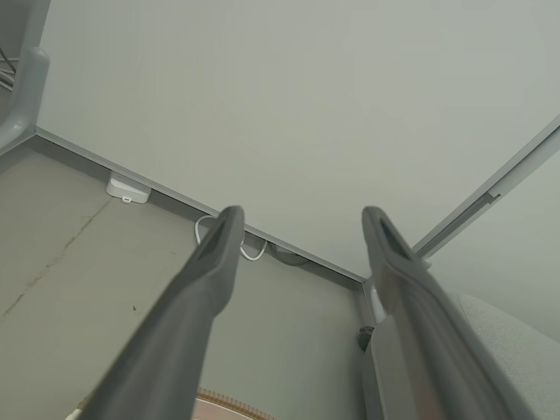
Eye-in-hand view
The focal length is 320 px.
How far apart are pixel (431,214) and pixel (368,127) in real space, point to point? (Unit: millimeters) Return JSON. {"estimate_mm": 318}
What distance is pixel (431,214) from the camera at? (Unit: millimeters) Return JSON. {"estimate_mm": 820}
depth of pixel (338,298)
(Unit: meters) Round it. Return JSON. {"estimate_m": 0.98}
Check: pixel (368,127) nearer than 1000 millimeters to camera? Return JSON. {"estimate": true}
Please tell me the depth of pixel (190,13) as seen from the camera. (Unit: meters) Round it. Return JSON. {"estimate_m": 0.58}
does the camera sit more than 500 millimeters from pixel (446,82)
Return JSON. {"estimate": true}
